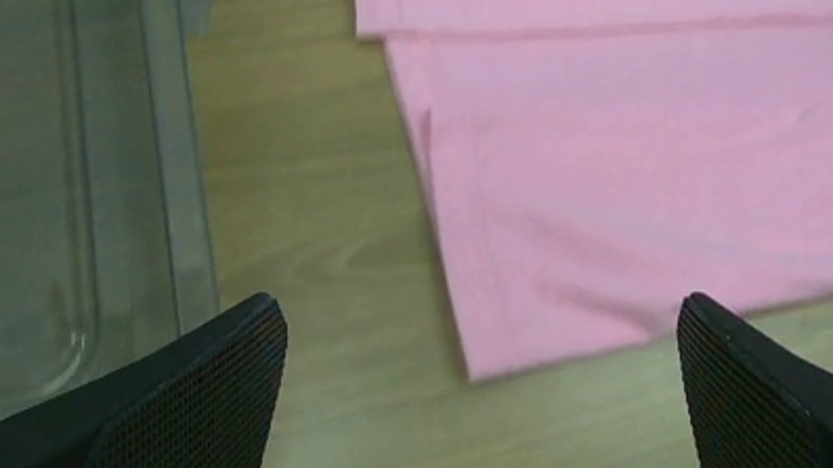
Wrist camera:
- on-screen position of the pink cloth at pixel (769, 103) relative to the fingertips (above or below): above
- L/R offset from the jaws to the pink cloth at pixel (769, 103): 14.5 cm to the right
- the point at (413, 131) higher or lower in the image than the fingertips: higher
